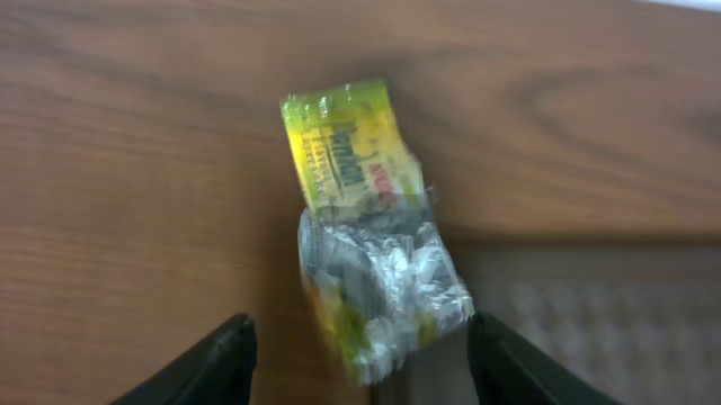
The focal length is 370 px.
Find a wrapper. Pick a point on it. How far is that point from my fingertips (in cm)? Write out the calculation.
Where the fingertips would meet: pixel (359, 332), depth ≈ 9.5 cm
Wrapper: pixel (391, 302), depth ≈ 13.6 cm
Forward = object depth − fingertip depth = 13.6 − 9.5 = 4.1 cm
Right of the fingertips ≈ 1.1 cm
Down from the fingertips ≈ 0.3 cm
Total distance = √(forward² + right² + down²) = √(4.1² + 1.1² + 0.3²) = 4.3 cm
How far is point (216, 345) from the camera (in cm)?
7.3
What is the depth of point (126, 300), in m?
0.153
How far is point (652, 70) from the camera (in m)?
0.232
